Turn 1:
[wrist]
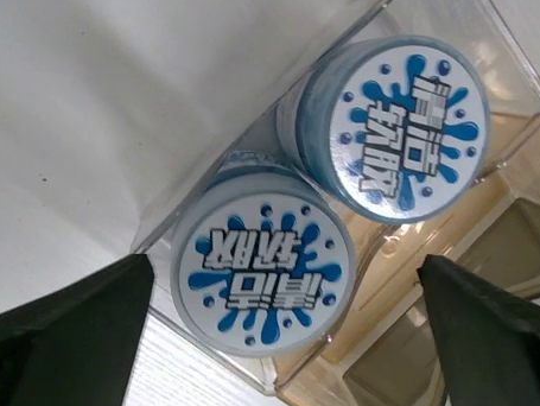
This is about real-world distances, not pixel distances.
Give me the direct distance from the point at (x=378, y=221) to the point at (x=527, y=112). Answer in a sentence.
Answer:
The distance from the point at (x=378, y=221) to the point at (x=527, y=112) is 14.9 cm.
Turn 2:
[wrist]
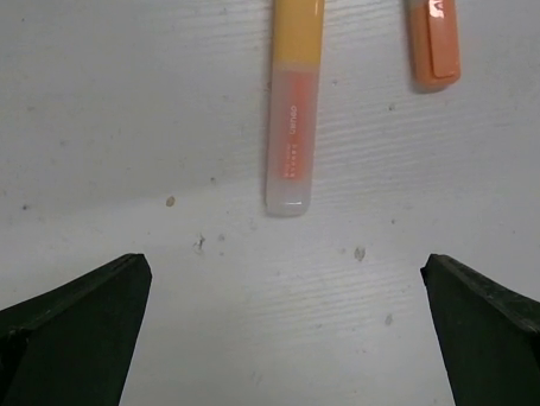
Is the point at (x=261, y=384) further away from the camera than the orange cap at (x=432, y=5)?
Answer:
yes
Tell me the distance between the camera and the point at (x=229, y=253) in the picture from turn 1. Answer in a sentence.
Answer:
The point at (x=229, y=253) in the picture from turn 1 is at a depth of 15.2 cm.
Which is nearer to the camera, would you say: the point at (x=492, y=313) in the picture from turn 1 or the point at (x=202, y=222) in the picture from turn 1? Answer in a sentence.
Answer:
Out of the point at (x=492, y=313) in the picture from turn 1 and the point at (x=202, y=222) in the picture from turn 1, closest to the camera is the point at (x=492, y=313) in the picture from turn 1.
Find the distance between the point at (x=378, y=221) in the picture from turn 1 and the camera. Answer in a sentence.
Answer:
The point at (x=378, y=221) in the picture from turn 1 lies at roughly 15.9 cm from the camera.
